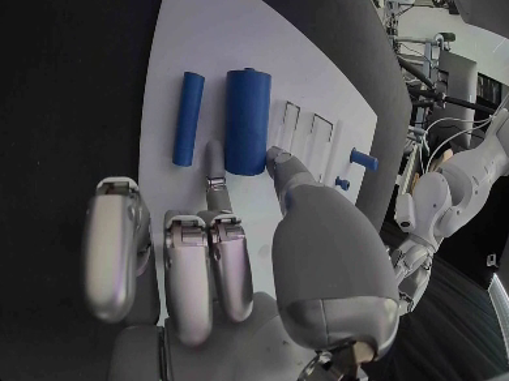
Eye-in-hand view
The true width of the cylinder near [248, 91] is 3.0 centimetres.
